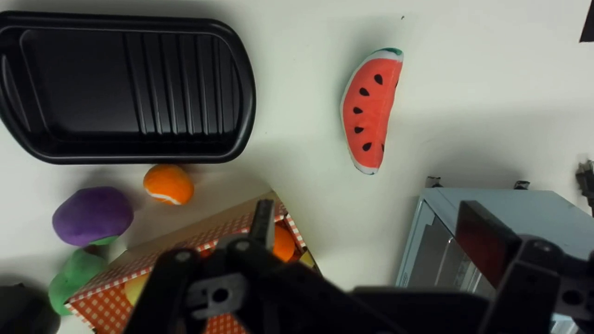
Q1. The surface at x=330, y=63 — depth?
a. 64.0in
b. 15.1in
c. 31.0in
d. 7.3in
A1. b.

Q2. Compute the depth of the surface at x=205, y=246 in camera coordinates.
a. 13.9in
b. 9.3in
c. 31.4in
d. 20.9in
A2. a.

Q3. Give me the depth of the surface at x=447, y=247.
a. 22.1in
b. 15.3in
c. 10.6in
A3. b.

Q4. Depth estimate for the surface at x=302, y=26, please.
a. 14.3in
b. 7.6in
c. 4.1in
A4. a.

